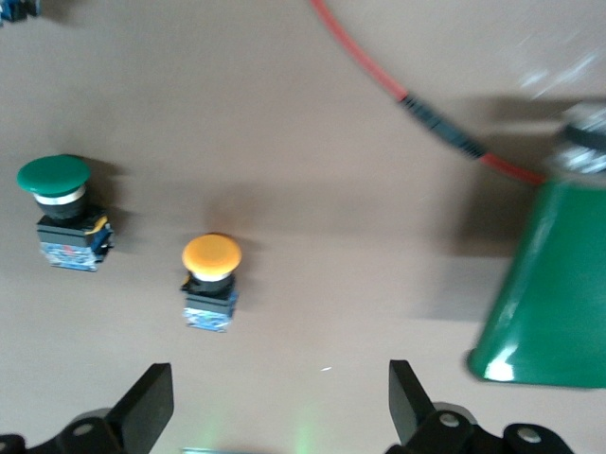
Checking: how far is the worktop at (313, 189) from my camera right now (mm)? No need to be exact.

247 millimetres

Estimate the camera's range to the spot at pixel (409, 416). Report lengths in mm. No need to be exact.

120 millimetres

I'd like the distance from the camera to the spot at pixel (440, 15). Report lengths in mm. No need to be exact.

183 millimetres

Please compare the spot at pixel (161, 292) and the spot at pixel (104, 205) and say which is nearer to the camera.

the spot at pixel (104, 205)

Looking at this photo, what's the depth of the spot at pixel (219, 312) (mm)? No need to be exact.

280 millimetres

Estimate, in the real 3D scene, the distance from the worktop at (313, 189) to the spot at pixel (267, 270). Report lengths in mm. No need to be exact.

84 millimetres

